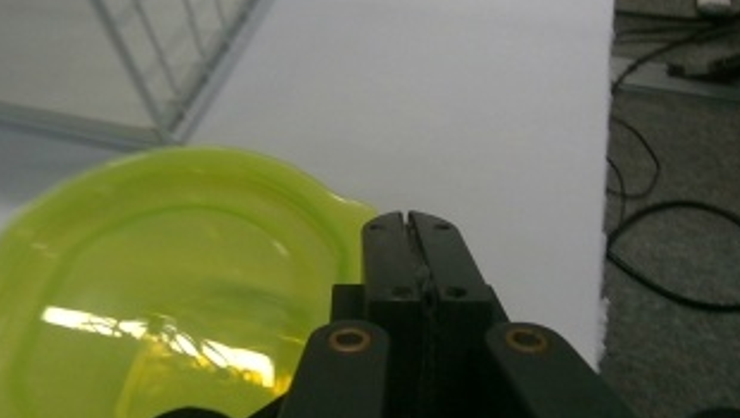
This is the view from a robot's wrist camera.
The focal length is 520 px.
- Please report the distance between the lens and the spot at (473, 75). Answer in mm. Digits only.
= 260
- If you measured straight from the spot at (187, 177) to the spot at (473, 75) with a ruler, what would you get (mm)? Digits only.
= 152
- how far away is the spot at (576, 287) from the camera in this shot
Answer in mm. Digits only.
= 195
